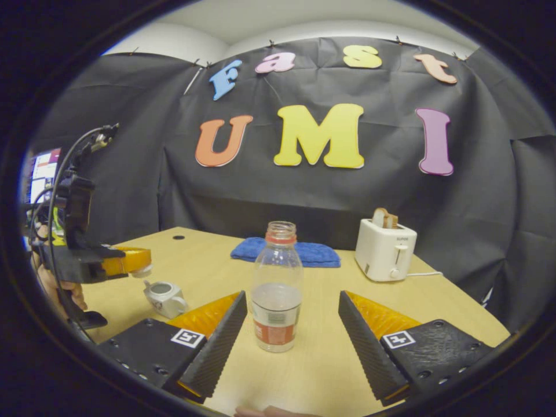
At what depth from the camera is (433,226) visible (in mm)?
531

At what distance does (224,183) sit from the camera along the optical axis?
2.886 ft

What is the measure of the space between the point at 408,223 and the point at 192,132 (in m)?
1.277

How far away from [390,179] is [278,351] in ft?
2.205

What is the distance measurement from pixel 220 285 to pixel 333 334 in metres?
0.291

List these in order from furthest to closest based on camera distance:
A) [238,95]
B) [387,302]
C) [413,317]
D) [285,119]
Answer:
[238,95], [285,119], [387,302], [413,317]

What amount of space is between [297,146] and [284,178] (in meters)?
0.162

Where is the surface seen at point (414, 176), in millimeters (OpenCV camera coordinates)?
(492, -136, 536)

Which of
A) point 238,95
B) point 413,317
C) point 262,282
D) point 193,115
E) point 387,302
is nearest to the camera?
point 262,282

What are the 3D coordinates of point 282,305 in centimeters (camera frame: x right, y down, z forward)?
(0.2, 12.1, 17.9)

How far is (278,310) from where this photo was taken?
179mm

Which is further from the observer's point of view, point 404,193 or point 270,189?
point 270,189

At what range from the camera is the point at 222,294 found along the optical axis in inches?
14.37

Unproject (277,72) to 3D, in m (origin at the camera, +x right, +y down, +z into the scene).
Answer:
(-0.031, -0.855, 0.768)

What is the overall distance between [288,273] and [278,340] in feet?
0.407

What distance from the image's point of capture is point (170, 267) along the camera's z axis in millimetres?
465

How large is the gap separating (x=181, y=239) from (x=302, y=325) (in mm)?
689

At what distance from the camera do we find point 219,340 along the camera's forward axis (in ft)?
0.241

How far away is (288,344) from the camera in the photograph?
19.9 cm

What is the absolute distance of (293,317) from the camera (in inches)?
7.43

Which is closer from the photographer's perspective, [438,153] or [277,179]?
[438,153]

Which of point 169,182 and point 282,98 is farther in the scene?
point 169,182

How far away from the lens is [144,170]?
3.174 ft
